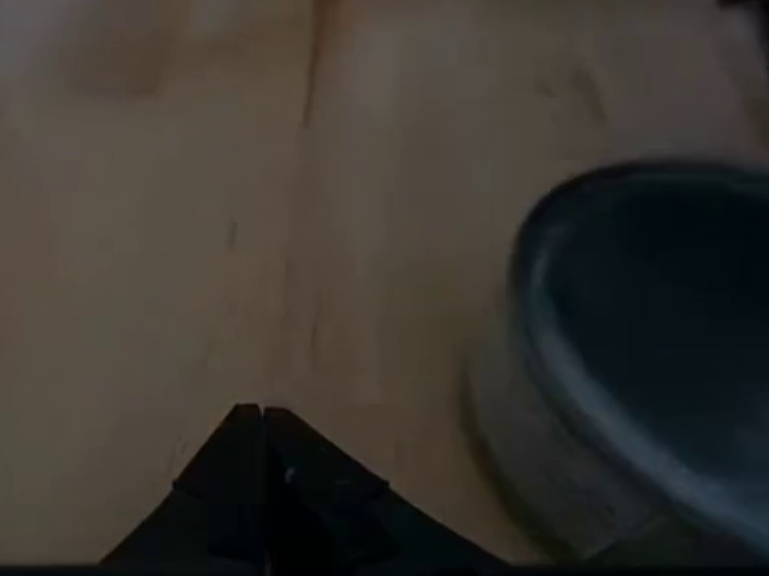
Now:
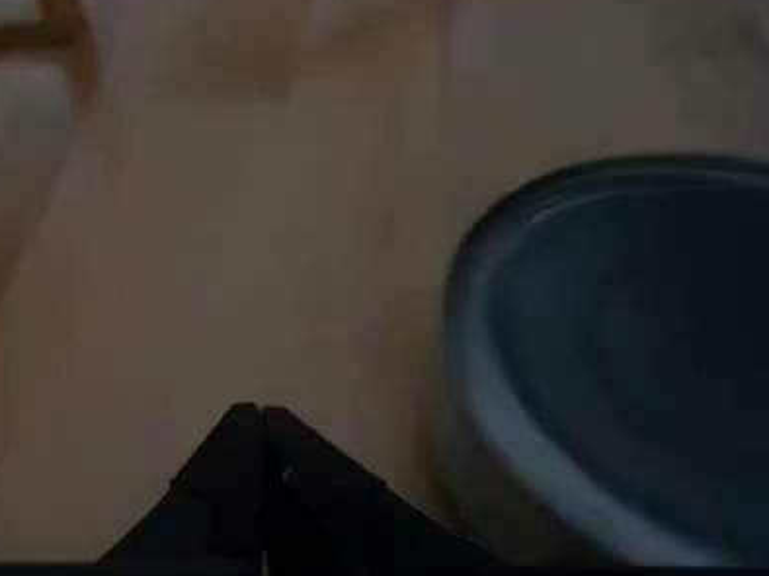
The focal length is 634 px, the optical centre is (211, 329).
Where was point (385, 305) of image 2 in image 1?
[223, 308]
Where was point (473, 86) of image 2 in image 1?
[337, 103]
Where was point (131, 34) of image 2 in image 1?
[10, 23]
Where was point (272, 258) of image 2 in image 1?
[118, 257]
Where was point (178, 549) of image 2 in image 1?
on the gripper
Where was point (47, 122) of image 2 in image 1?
out of view
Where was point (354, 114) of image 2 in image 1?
[220, 120]
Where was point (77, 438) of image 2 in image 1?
out of view
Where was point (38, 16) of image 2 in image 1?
out of view
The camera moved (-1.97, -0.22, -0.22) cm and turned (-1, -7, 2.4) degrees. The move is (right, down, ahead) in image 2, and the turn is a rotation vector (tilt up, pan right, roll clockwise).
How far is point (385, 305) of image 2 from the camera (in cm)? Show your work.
Same point in image 1: (223, 308)
Lens distortion: small
Corrected for the turn = (223, 308) rotated by (1, 7, -2.4) degrees = (300, 295)
Shift in x = 300 − 385 = -85 px
Pixels from centre = 300 − 211 = 89 px
Depth = (focal length × move right − pixels from centre × move ahead) ÷ shift = (634 × (-1.97) − 89 × (-0.22)) ÷ (-85) = (-1248.98 − (-19.58)) ÷ (-85) = -1229.4 ÷ (-85) = 14.5 cm
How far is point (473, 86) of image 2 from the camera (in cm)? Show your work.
Same point in image 1: (337, 103)
Lens distortion: small
Corrected for the turn = (337, 103) rotated by (1, 7, -2.4) degrees = (411, 76)
Shift in x = 411 − 473 = -62 px
Pixels from centre = 411 − 211 = 200 px
Depth = (focal length × move right − pixels from centre × move ahead) ÷ shift = (634 × (-1.97) − 200 × (-0.22)) ÷ (-62) = (-1248.98 − (-44)) ÷ (-62) = -1204.98 ÷ (-62) = 19.4 cm
